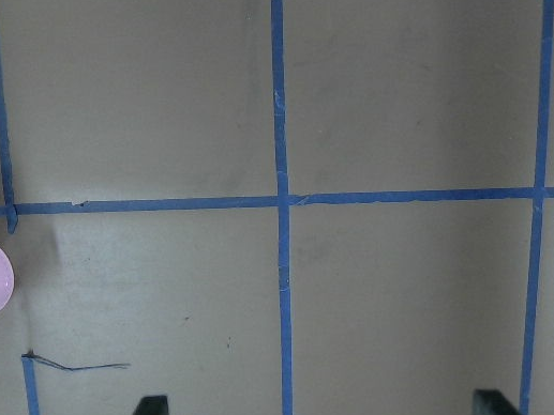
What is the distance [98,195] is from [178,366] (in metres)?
0.179

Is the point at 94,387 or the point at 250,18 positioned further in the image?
the point at 94,387

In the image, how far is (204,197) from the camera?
1.492 feet

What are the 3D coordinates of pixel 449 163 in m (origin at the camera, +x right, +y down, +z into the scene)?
(0.158, -0.041, 0.456)

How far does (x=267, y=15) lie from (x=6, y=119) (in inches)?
9.63

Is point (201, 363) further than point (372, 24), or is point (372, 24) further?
point (201, 363)

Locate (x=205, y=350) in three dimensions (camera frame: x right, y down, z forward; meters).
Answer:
(-0.069, 0.138, 0.475)

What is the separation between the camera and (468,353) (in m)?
0.483

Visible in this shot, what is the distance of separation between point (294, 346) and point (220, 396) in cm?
8.9

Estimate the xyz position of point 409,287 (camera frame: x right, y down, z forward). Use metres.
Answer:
(0.127, 0.076, 0.472)

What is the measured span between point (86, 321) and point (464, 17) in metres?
0.440

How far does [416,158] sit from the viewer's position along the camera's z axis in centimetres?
45.5

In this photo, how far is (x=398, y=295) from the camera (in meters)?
0.473

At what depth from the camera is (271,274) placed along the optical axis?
1.531 feet

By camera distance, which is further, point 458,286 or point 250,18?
point 458,286

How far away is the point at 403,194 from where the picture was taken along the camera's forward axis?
1.508 ft

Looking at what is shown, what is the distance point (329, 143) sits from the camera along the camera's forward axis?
1.480 ft

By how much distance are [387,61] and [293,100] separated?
0.293 feet

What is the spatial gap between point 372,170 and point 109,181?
0.237 m

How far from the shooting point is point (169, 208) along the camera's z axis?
1.494 feet

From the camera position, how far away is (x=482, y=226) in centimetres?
46.5
